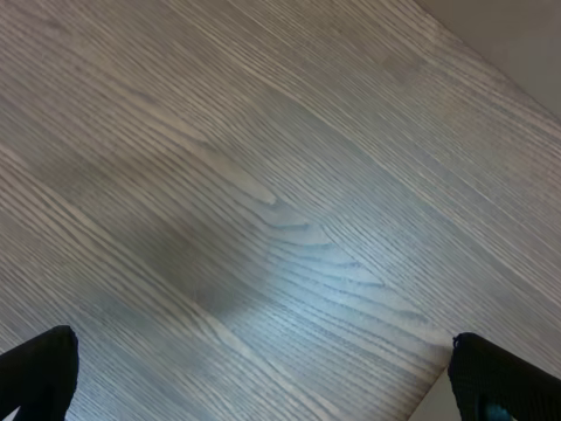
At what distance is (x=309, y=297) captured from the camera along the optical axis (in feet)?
1.174

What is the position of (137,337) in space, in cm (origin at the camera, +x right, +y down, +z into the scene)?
(-12.8, 11.3, 33.3)

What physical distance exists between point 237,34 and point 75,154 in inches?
7.63

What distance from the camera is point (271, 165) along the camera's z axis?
0.366 m

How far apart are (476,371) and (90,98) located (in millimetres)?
371

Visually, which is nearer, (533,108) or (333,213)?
(333,213)

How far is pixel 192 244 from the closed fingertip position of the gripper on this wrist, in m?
0.264

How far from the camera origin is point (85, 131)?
0.345 m

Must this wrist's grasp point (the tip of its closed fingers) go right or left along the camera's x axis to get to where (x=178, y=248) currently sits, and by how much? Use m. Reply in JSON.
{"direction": "left", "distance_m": 0.090}

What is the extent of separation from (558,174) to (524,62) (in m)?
0.126

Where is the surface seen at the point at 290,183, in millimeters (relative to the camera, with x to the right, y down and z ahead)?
(9, -26, 366)

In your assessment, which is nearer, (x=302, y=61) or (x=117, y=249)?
(x=117, y=249)

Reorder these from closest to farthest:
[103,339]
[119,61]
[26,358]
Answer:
[26,358] → [103,339] → [119,61]

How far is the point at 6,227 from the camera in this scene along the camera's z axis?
0.327 meters

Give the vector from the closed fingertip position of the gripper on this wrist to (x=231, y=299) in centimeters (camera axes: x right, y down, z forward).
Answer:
(-4.1, 4.8, 25.3)

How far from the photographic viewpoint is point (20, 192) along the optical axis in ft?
1.087

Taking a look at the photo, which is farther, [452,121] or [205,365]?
[452,121]

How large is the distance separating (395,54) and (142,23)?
0.255 meters

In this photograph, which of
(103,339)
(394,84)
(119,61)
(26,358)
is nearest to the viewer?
(26,358)

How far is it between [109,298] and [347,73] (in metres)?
0.314

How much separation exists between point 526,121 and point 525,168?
5.2 centimetres

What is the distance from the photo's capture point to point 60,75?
346mm

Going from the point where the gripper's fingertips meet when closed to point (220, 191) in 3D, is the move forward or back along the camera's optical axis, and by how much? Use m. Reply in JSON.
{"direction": "forward", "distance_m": 0.261}

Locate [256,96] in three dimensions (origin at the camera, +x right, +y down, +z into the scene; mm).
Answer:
(-24, -111, 370)

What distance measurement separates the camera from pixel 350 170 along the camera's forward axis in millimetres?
376

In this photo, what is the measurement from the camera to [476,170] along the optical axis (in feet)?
1.292

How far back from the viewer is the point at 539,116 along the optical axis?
0.407 meters
